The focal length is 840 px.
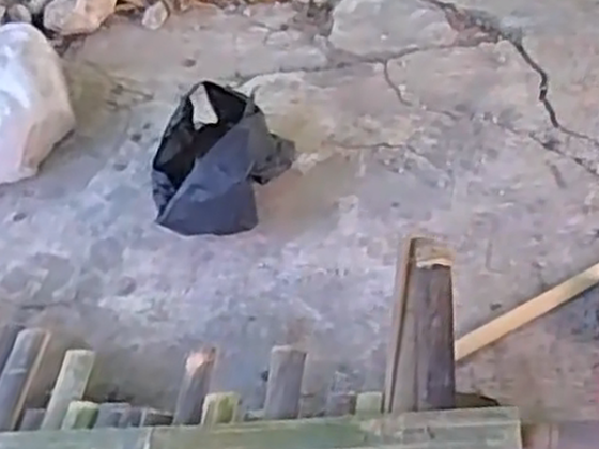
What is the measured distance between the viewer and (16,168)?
3.790 ft

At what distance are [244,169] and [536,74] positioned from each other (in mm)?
434

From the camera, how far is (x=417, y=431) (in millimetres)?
711

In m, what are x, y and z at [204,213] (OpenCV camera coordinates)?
(-0.103, -0.014, 0.972)

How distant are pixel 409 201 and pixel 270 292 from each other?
0.20 meters

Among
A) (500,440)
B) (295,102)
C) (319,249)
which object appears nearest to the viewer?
(500,440)

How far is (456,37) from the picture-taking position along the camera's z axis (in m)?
1.17

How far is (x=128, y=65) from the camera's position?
1268 millimetres

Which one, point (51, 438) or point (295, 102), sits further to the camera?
point (295, 102)

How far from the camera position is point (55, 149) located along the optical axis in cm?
119.2

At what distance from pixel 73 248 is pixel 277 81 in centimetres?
35.1

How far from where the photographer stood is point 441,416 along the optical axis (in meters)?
0.71

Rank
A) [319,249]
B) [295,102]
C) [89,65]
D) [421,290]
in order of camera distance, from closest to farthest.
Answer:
[421,290] → [319,249] → [295,102] → [89,65]

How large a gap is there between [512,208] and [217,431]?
434 mm

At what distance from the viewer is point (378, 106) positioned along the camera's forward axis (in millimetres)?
1126

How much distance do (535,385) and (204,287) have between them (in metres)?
0.39

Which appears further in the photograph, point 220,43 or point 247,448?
point 220,43

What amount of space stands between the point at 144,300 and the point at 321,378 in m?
0.23

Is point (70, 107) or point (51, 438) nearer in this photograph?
point (51, 438)

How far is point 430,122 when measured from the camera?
1090 millimetres

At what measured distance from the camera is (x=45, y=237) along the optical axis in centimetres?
108.9

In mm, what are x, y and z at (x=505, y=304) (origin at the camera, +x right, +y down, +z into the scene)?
(223, 87, 895)

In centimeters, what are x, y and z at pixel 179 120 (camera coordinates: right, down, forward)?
(-14.7, -13.1, 107.7)
